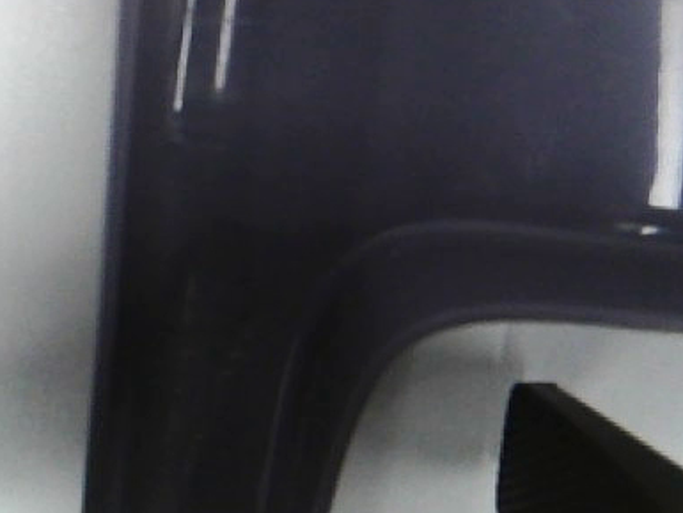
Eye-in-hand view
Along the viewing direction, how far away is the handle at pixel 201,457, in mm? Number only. 123
